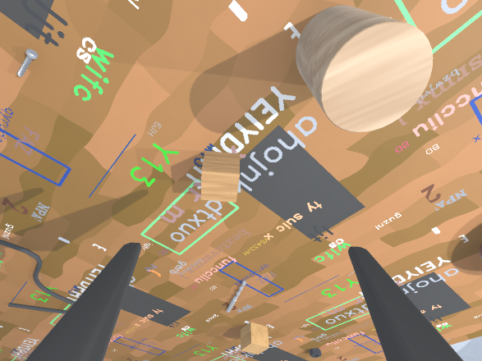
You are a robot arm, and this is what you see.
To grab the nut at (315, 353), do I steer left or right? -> Hmm, right.
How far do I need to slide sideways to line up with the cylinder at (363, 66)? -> 4.7 centimeters right, more or less.
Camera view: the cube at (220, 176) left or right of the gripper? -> Should be left.
